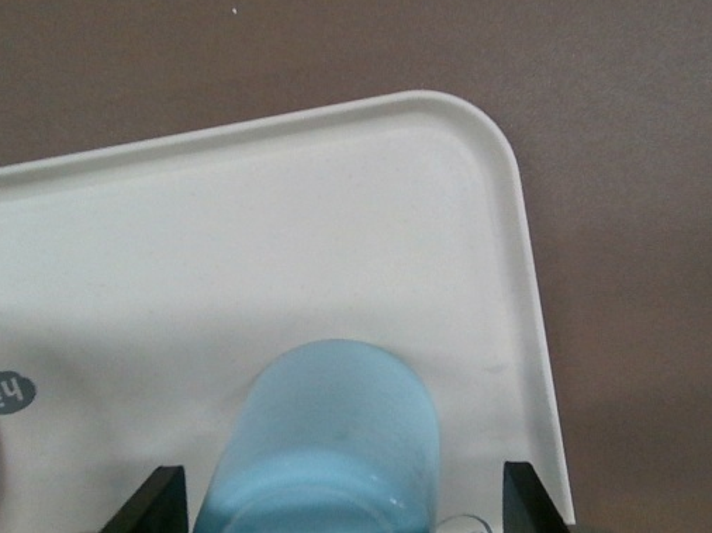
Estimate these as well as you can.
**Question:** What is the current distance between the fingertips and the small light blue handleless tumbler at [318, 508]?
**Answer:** Roughly 5.1 cm.

